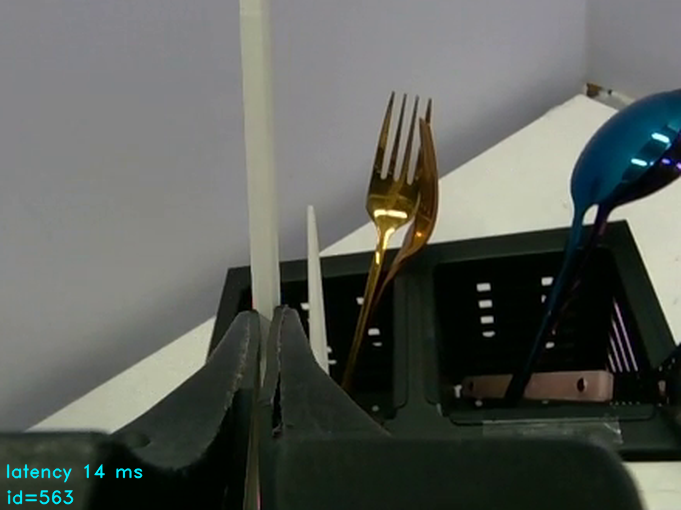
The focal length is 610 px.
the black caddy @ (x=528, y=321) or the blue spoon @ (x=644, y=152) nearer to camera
blue spoon
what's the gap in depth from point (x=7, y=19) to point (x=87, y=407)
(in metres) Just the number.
0.128
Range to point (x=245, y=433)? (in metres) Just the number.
0.078
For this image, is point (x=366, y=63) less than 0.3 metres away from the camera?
No.
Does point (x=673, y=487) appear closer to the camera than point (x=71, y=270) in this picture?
Yes.
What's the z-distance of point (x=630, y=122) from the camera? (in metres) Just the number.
0.253
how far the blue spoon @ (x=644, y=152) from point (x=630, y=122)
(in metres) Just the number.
0.016
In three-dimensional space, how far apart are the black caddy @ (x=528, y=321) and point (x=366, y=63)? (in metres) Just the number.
0.245
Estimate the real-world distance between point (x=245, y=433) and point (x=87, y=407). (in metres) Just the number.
0.418
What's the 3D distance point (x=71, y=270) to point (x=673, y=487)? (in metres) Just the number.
0.372
